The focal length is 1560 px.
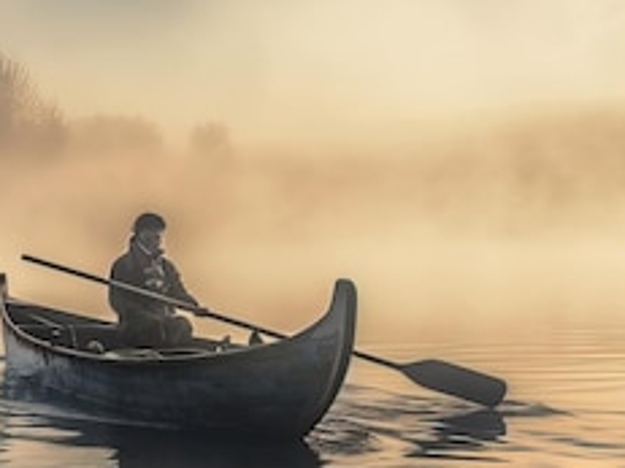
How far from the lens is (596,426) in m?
15.9

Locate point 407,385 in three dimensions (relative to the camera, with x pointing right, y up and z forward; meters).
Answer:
(1.22, -1.97, 20.48)

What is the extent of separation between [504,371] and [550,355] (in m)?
2.93

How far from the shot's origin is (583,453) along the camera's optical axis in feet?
45.3

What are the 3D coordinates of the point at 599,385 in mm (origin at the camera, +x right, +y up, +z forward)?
(3601, -1917, 20154)

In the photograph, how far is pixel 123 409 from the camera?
15664mm

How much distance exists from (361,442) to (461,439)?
0.94m

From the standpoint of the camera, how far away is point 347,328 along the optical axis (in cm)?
1326

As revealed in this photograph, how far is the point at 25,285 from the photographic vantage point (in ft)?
205

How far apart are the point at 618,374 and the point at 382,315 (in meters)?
15.6

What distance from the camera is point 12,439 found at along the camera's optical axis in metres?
14.7

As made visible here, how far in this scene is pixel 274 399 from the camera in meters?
13.9

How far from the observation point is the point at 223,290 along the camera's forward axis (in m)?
51.9

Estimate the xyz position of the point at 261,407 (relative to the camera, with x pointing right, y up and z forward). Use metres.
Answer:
(-0.46, -1.55, 13.97)

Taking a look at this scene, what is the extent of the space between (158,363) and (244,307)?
86.4ft

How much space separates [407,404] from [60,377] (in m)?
4.06

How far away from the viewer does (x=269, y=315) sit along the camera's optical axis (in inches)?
1456
